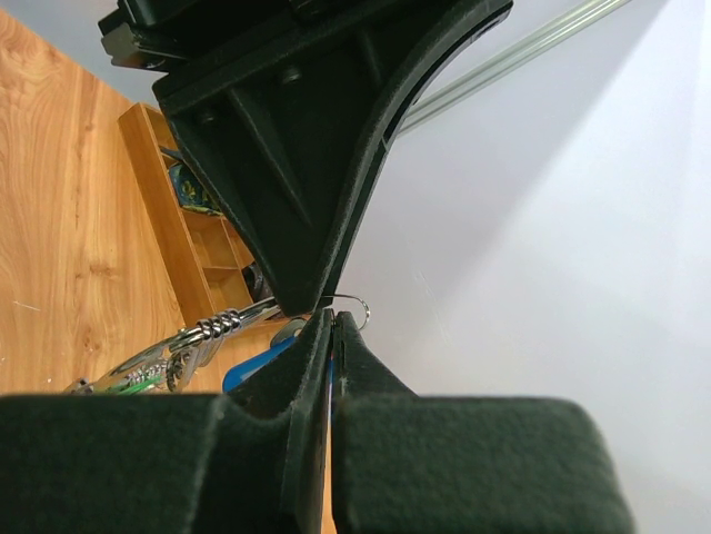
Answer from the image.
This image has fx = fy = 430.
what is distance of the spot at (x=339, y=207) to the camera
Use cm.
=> 13.4
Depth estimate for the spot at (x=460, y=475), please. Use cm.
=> 3.0
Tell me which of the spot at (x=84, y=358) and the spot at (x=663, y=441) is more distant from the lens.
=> spot at (x=663, y=441)
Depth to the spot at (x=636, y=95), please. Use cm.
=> 71.7
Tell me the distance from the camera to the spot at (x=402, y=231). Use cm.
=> 84.4
